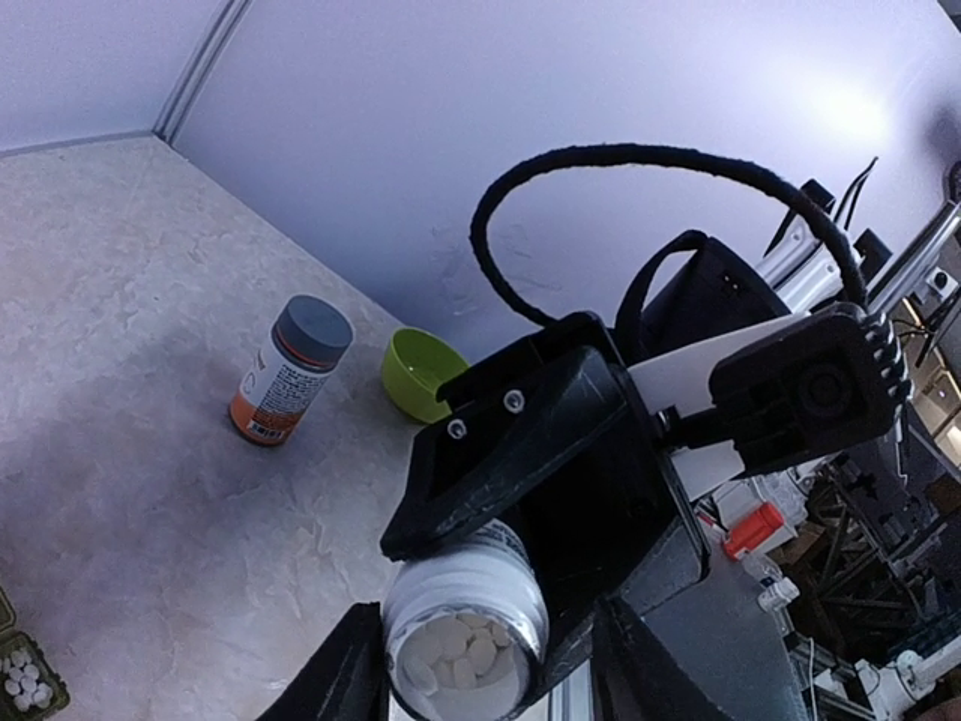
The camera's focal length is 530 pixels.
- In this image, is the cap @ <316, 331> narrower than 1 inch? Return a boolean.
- false
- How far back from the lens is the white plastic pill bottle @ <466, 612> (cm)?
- 7.7 centimeters
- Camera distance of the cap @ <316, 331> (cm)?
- 33.1 centimeters
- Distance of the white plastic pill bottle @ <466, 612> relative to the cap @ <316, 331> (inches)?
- 11.1 inches
